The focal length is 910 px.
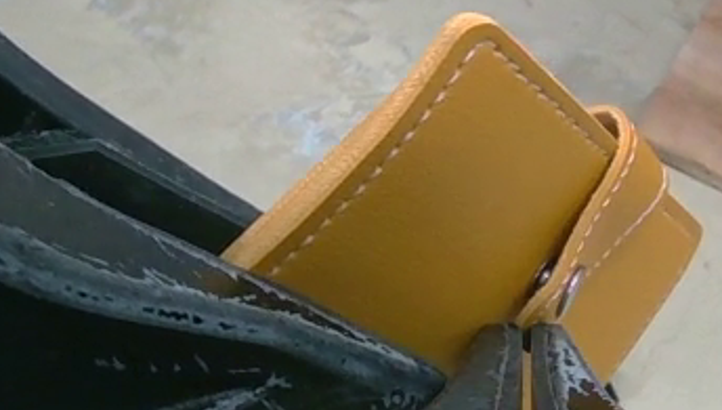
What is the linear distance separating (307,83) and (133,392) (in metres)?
0.445

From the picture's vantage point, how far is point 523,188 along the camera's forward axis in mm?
125

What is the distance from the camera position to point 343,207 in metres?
0.114

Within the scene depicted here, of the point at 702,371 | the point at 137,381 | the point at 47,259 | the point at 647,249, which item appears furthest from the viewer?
the point at 702,371

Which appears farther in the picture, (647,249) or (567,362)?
(647,249)

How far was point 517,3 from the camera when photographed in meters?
0.568

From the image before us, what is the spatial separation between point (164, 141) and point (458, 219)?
422 mm

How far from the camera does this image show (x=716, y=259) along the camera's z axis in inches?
18.02

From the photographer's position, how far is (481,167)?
0.392 ft

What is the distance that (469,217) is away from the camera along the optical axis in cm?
12.3

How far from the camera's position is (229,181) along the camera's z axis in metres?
0.507

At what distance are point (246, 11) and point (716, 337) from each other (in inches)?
13.26

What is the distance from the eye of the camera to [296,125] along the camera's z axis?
52.6cm

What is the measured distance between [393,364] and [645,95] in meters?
0.436

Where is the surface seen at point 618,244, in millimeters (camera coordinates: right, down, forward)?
(41, 6, 142)

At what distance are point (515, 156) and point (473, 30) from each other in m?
0.021

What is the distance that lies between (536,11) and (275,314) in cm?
48.8

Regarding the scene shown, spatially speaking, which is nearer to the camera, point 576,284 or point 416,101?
point 416,101

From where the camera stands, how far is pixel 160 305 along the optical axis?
0.310 feet

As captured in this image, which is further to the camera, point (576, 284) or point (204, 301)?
point (576, 284)

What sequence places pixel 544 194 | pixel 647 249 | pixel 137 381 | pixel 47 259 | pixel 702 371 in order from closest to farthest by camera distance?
pixel 47 259, pixel 137 381, pixel 544 194, pixel 647 249, pixel 702 371

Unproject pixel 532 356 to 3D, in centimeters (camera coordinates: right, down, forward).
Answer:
(2.4, 2.1, 12.4)

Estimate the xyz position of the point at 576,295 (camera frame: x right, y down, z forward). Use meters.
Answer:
(0.034, 0.014, 0.140)
